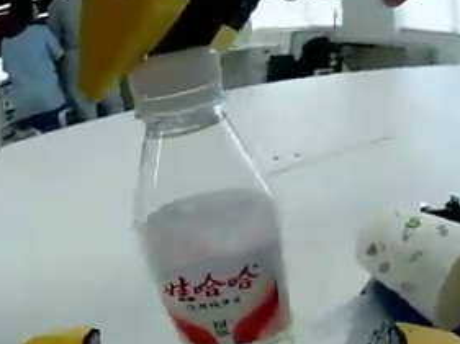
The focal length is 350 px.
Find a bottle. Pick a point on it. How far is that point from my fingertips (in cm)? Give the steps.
Where the fingertips would meet: at (227, 321), depth ≈ 12.4 cm
Bottle: at (205, 212), depth ≈ 11.6 cm
Ahead = object depth − fingertip depth = 11.6 − 12.4 = -0.8 cm
Right of the fingertips ≈ -0.7 cm
Down from the fingertips ≈ -4.2 cm
Total distance = √(ahead² + right² + down²) = √((-0.8)² + (-0.7)² + (-4.2)²) = 4.3 cm
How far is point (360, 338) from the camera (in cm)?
19.0
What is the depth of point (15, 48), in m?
1.93
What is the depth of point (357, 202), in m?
0.36
